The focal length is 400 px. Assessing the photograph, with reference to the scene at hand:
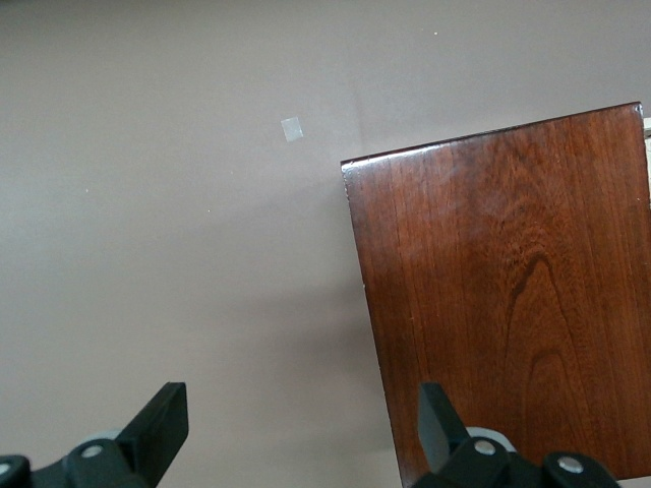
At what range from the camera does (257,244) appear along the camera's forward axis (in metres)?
0.568

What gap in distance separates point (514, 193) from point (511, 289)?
8.5 cm

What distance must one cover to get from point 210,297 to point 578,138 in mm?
489

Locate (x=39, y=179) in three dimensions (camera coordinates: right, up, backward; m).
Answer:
(-0.424, 0.101, -0.572)

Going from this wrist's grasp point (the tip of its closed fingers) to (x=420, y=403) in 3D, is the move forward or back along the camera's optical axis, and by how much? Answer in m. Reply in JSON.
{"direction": "back", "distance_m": 0.018}

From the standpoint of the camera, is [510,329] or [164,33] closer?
[510,329]

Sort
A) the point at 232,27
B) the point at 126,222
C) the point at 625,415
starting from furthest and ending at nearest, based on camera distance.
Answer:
the point at 126,222, the point at 232,27, the point at 625,415

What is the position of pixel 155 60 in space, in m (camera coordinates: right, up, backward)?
(-0.241, 0.261, -0.543)

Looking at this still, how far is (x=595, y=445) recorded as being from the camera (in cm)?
36.5

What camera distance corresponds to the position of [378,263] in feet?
1.159

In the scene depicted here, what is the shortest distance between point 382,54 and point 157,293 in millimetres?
468

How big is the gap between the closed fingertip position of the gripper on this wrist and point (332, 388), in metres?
0.452

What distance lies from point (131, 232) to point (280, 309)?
0.245m

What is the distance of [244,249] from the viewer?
1.870 ft

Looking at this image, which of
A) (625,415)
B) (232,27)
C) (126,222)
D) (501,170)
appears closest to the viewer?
(501,170)

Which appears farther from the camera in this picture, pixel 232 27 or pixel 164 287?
pixel 164 287

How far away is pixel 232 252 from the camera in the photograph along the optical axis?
1.875 ft

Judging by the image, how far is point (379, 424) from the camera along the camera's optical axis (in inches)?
23.38

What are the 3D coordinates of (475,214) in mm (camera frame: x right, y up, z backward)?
(128, 30, -343)

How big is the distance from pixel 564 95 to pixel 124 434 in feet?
2.011

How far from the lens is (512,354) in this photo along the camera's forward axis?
35.8 cm

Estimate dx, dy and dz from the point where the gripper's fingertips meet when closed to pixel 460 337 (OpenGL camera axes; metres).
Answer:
(0.130, -0.018, -0.194)

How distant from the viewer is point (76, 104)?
555mm

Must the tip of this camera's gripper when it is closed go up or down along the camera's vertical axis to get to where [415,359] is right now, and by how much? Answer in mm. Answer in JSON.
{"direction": "down", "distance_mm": 40}

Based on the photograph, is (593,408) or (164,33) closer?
(593,408)

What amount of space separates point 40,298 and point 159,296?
187 millimetres

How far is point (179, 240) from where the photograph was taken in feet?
1.880
